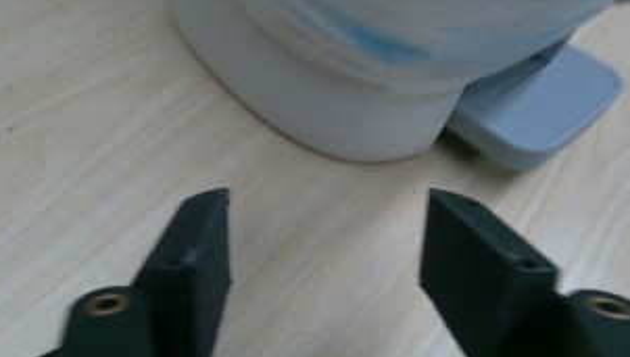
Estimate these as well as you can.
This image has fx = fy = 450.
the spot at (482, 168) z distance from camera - 19.1 centimetres.
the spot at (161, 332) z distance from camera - 7.2 centimetres.
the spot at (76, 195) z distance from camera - 16.3 centimetres.
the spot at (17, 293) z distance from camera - 13.9 centimetres.
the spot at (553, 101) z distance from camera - 17.7 centimetres.
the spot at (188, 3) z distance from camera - 18.6 centimetres.
